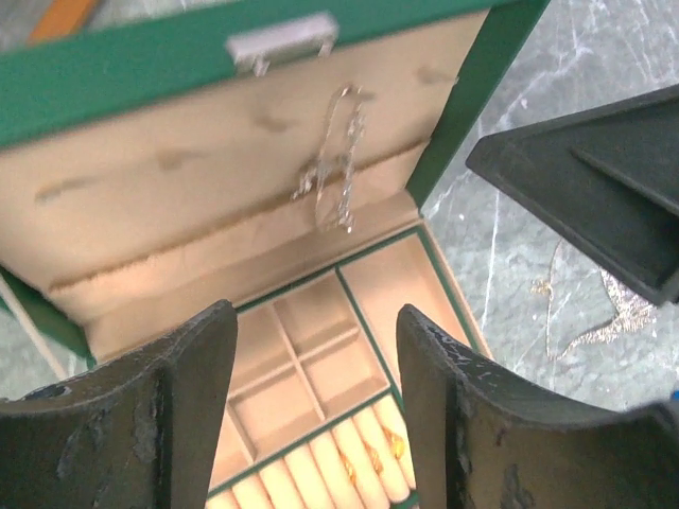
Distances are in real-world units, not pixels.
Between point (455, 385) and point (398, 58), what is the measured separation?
152 millimetres

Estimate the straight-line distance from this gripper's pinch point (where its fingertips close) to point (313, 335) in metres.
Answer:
0.155

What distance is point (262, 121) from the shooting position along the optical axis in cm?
18.2

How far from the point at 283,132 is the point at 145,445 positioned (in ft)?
0.478

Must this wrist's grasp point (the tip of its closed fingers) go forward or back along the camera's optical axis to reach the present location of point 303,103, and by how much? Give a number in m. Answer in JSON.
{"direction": "forward", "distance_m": 0.037}

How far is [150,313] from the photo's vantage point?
0.852 ft

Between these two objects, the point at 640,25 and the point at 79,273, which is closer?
the point at 79,273

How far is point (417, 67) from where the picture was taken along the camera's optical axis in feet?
0.671

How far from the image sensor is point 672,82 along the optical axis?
1.671 ft

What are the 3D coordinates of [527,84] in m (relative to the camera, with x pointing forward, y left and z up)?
(0.450, -0.185, 0.167)

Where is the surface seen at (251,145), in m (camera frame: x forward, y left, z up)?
(0.192, 0.037, 0.046)

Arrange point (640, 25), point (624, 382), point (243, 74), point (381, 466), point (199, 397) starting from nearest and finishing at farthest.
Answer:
point (199, 397) < point (243, 74) < point (381, 466) < point (624, 382) < point (640, 25)

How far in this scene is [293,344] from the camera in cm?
29.5

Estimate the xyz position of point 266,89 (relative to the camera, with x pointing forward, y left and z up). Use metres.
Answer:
(0.168, 0.027, 0.060)

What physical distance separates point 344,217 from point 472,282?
0.156 meters

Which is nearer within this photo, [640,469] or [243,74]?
[640,469]

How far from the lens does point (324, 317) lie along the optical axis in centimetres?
30.3

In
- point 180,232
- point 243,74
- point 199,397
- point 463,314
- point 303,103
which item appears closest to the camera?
point 199,397

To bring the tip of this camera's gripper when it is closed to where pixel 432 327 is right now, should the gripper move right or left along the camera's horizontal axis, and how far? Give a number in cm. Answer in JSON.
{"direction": "right", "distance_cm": 3.2}

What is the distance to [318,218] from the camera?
27.3cm

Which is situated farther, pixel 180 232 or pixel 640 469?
pixel 180 232

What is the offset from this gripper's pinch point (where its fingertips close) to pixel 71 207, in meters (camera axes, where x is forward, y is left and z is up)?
(0.018, 0.091, 0.036)

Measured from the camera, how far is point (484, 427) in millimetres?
64

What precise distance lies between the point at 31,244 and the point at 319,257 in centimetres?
16.2

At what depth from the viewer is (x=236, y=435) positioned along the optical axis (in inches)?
10.36

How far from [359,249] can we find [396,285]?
4.1 centimetres

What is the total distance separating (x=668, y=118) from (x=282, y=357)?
231 mm
